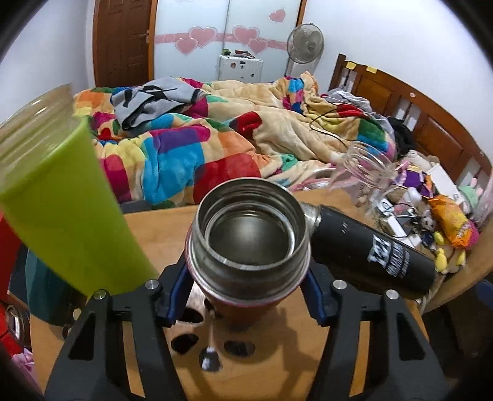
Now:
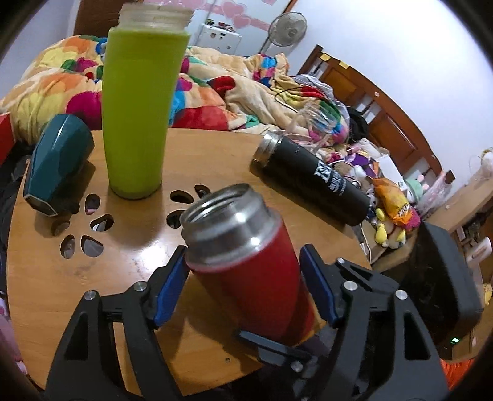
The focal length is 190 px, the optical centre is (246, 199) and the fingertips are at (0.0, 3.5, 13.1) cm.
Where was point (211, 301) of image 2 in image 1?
out of view
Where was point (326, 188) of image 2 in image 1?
[385, 274]
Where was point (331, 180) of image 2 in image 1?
[390, 261]
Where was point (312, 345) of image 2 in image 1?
out of view
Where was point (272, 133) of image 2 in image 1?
[308, 208]
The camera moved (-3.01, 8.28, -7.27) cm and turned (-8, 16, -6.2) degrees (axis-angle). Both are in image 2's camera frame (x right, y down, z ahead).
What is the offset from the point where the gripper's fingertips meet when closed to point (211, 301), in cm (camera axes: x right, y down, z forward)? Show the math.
In image 1: out of view, so can't triangulate
Estimated depth ~ 15.4 cm
Right of the camera ~ -3.3 cm
Down from the camera ~ 9.4 cm
From the fingertips = (right, down, depth) - fingertips = (-3.3, 9.4, 15.4) - (0.0, 3.5, 13.1) = (-3.3, 5.9, 2.3) cm
Is that point where the fingertips would close? no
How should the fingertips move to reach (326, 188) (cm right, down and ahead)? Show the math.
In image 1: (385, 274)
Lens distortion: too large to triangulate
Estimated depth ~ 26.4 cm
Right of the camera ~ 11.8 cm
Down from the camera ~ -1.5 cm
From the fingertips = (right, down, depth) - fingertips = (11.8, -1.5, 26.4) - (0.0, 3.5, 13.1) = (11.8, -5.0, 13.3) cm
Is that point where the fingertips would close? no
